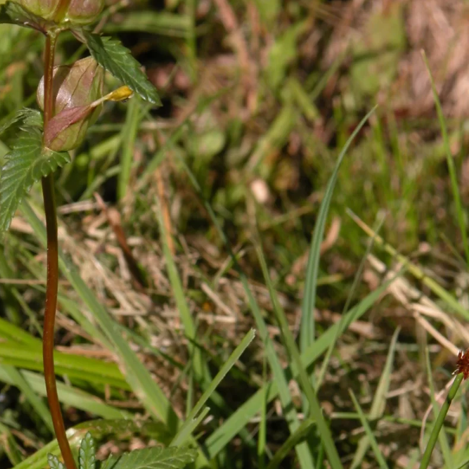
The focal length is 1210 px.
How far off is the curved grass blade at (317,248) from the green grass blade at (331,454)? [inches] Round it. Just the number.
3
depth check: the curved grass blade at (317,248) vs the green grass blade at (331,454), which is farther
curved grass blade
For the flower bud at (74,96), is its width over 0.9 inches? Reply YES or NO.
NO
